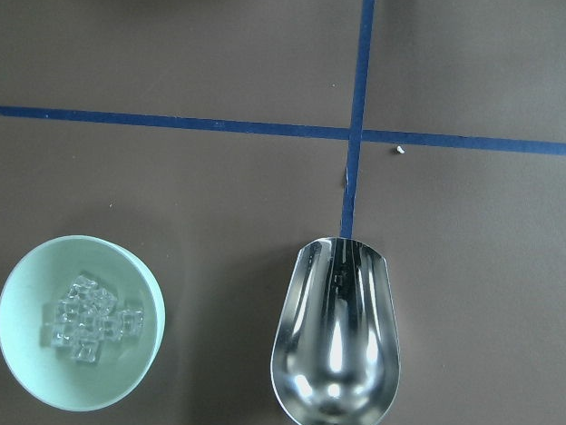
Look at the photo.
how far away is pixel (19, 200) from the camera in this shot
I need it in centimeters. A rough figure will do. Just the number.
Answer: 40
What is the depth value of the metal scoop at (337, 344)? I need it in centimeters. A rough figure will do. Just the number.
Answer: 33
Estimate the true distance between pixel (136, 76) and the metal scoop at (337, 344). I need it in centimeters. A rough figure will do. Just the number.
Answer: 29
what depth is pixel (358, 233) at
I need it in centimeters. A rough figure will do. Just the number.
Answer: 36
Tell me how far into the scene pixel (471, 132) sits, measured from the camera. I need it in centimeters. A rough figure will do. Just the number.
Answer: 35
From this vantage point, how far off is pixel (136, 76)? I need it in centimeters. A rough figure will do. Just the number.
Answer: 38
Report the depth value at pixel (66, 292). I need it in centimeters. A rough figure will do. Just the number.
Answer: 38
